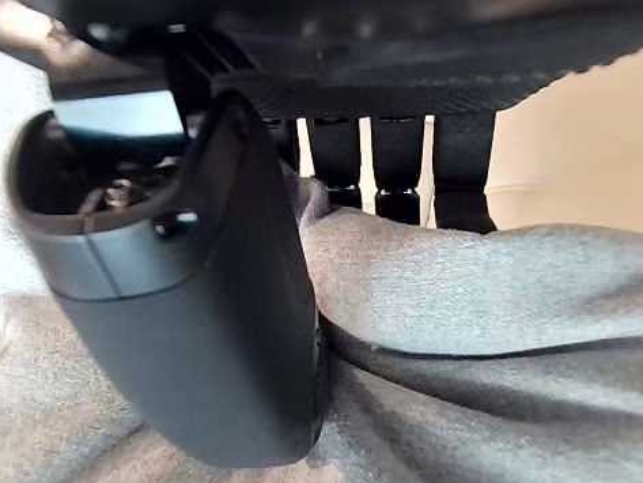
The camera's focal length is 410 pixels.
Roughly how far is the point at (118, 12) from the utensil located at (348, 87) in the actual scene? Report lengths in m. Not visible.
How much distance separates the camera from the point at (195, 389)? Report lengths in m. About 0.064 m.
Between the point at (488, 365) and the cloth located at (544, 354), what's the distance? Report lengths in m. About 0.012 m.
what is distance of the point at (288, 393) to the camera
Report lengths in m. About 0.074 m.
